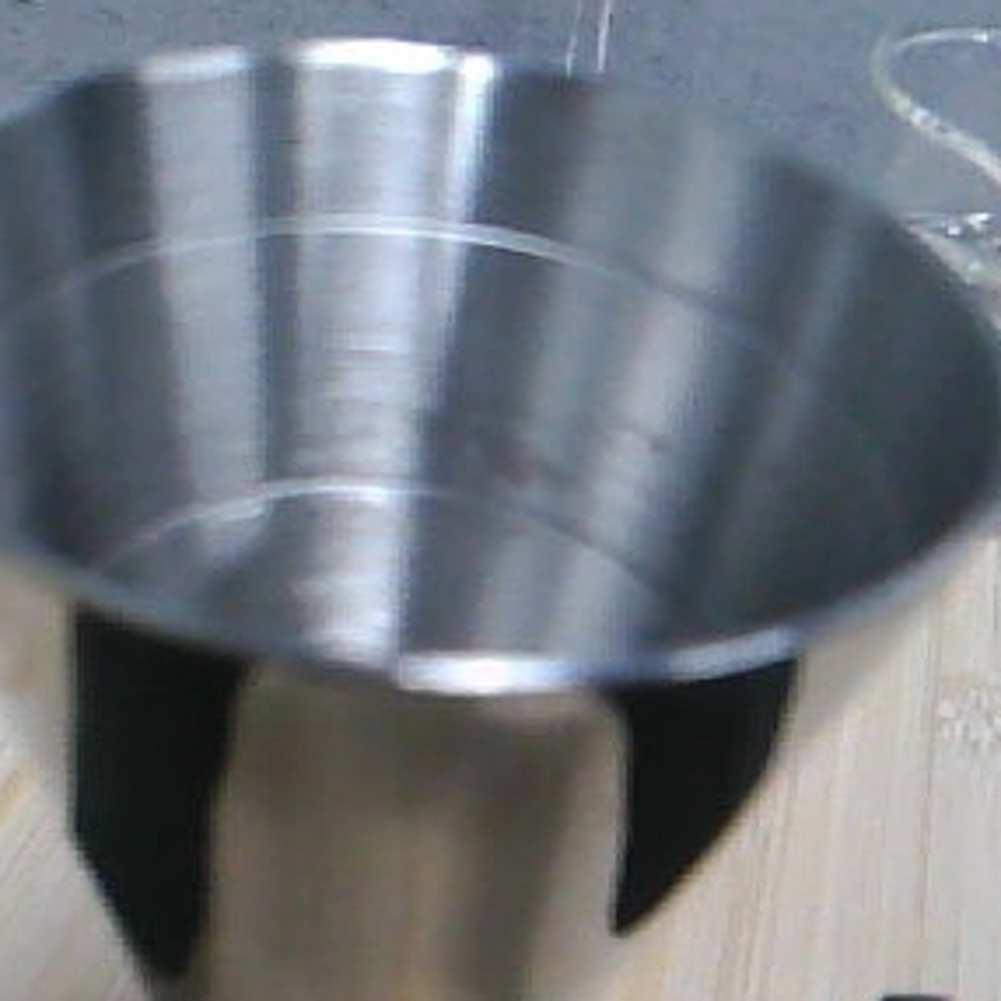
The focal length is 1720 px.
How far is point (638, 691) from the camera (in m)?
0.053
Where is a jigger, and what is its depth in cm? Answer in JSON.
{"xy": [404, 439], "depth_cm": 9.3}
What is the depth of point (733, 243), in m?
0.084
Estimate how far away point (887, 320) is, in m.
0.077
